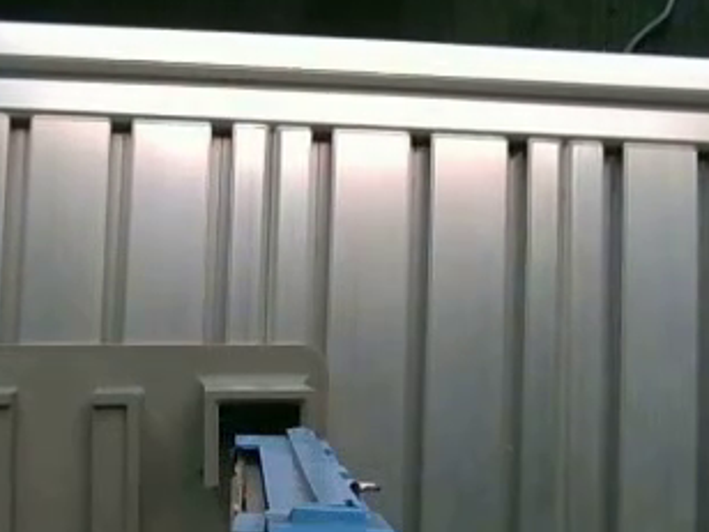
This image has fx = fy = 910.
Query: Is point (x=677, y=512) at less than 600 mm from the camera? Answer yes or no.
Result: Yes.
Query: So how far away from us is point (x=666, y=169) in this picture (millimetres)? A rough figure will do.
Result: 388 mm.
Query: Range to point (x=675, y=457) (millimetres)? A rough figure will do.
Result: 381 mm.
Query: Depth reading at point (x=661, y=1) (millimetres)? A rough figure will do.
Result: 1299 mm.
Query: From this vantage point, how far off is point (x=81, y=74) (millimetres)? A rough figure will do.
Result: 351 mm.
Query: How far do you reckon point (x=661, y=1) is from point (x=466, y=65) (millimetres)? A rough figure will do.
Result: 1036 mm.
